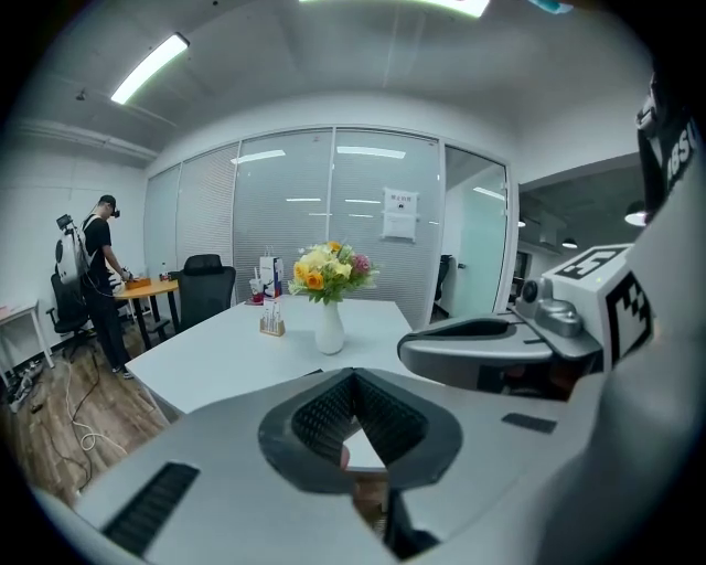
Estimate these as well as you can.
Estimate, in the real 3D scene, the distance from the surface at <242, 226> to the surface at <265, 145>. A rough figure will do. Answer in a sentence.
distance from the surface at <242, 226> to the surface at <265, 145> is roughly 0.9 m

Please compute the straight-line distance between the surface at <243, 149> and the surface at <492, 215>. A rough figure will do. Answer in a sentence.
The distance separating the surface at <243, 149> and the surface at <492, 215> is roughly 3.0 m.

I want to know how far the surface at <243, 149> is from the camera. A rough figure will do. Answer in a sentence.
The distance from the camera to the surface at <243, 149> is 1.4 m.

What's the z-distance of the surface at <291, 169> from the camera? A rough figure will do. Answer in a sentence.
The surface at <291, 169> is at a depth of 1.4 m.

Q: distance between the surface at <216, 280> and the surface at <373, 182>? A rough figure will do. Answer in a sentence.
The surface at <216, 280> and the surface at <373, 182> sit about 1.7 m from each other.

the surface at <216, 280> or the surface at <492, 215> nearer to camera
Answer in a sentence.
For the surface at <216, 280> versus the surface at <492, 215>, closer to the camera is the surface at <216, 280>.

